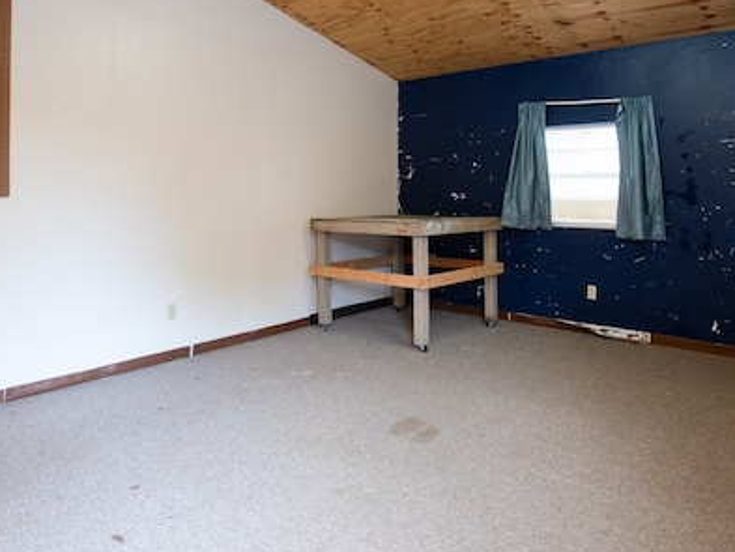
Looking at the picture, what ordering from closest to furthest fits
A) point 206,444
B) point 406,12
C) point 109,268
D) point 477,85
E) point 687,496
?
point 687,496 < point 206,444 < point 109,268 < point 406,12 < point 477,85

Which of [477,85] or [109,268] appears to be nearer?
[109,268]

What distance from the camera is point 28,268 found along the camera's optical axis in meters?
2.84

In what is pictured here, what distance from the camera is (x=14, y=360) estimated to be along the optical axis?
9.31 feet

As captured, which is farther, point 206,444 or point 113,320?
point 113,320

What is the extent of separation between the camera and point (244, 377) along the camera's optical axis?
3.22 meters

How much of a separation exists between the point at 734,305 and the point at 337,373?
9.10ft

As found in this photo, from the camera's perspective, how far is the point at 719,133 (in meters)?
3.54

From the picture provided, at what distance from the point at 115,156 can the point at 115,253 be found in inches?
23.5

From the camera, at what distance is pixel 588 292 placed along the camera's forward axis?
4235mm

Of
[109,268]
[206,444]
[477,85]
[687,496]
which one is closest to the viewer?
[687,496]

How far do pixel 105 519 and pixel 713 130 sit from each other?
13.7ft

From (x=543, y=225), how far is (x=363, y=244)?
166 centimetres

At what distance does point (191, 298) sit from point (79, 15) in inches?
73.4

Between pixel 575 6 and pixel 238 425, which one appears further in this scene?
pixel 575 6

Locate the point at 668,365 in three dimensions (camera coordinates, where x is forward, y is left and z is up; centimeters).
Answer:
(344, -197, -57)

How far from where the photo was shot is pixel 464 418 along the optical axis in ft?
8.55

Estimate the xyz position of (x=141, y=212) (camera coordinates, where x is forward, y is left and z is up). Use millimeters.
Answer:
(3280, 1446, 416)

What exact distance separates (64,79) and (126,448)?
206cm

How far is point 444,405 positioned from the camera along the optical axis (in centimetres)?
278

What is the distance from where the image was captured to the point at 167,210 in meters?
3.41

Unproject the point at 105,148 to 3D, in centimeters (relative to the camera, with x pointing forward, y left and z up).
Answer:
(307, 158, 78)

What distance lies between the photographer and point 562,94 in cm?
420
